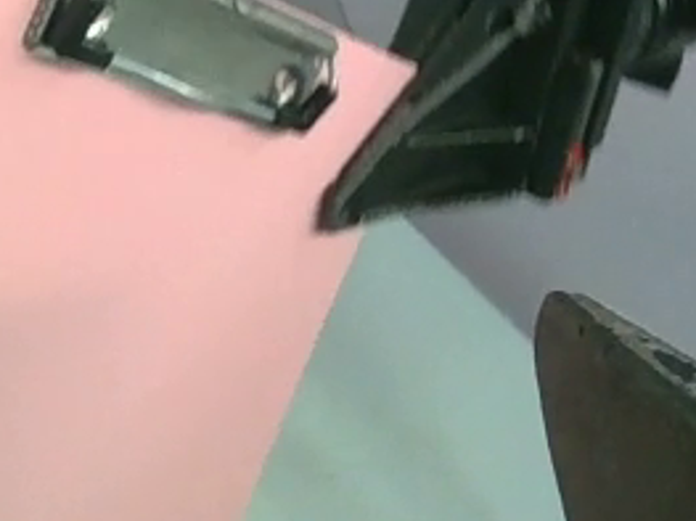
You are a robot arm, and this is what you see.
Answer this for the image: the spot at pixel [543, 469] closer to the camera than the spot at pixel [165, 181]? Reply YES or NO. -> NO
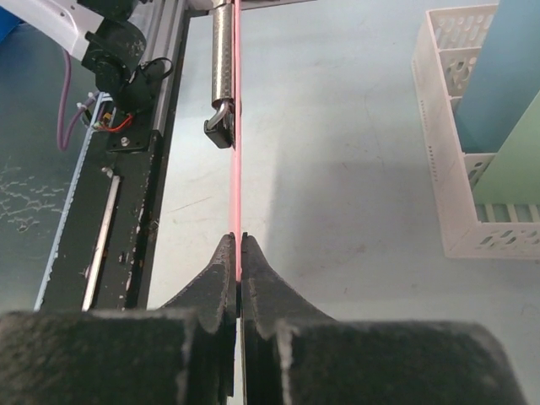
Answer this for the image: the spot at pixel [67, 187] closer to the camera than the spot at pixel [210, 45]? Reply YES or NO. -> YES
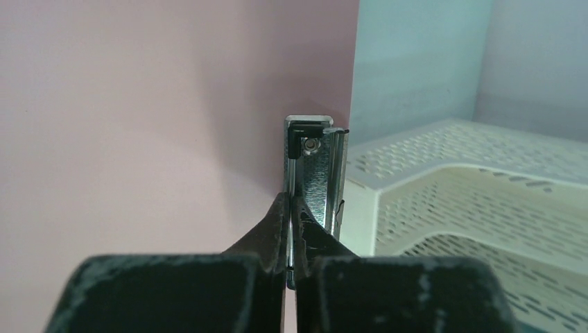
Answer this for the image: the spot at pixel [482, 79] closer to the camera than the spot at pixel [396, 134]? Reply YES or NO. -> NO
